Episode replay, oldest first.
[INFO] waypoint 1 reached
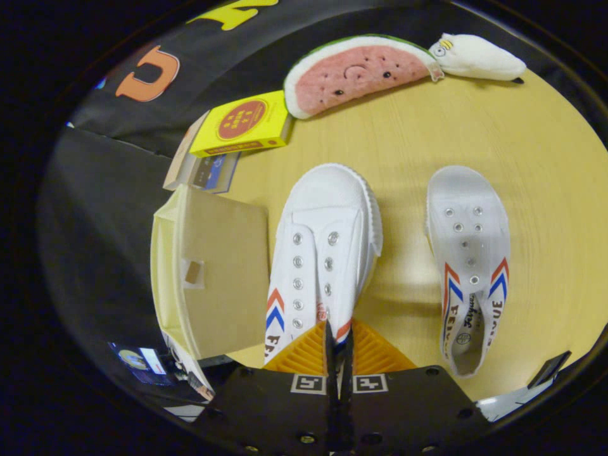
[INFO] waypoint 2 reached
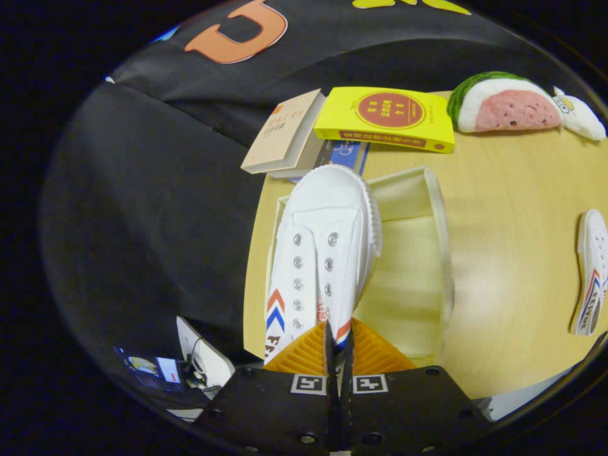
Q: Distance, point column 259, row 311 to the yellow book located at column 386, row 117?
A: Straight line: 55.6 cm.
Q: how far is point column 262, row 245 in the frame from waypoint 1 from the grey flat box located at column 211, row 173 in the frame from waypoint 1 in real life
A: approx 29.4 cm
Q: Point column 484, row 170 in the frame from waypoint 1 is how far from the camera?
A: 16.2 cm.
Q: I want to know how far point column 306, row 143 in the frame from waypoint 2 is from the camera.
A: Close to 38.4 cm.
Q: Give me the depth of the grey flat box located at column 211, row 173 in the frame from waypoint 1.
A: Roughly 47.2 cm.
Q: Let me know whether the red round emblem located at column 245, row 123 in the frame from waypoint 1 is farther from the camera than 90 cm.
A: nope
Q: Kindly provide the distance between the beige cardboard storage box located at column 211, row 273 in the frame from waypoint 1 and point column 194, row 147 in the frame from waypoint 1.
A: Looks like 38.6 cm.
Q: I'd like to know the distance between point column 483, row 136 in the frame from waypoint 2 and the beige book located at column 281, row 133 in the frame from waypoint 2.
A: Looks like 43.7 cm.
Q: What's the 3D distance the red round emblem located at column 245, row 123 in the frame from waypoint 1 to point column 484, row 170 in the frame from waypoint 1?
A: Around 45.3 cm, point to point.
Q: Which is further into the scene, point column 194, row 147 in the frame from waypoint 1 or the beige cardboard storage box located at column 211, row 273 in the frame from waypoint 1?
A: Looks like point column 194, row 147 in the frame from waypoint 1.
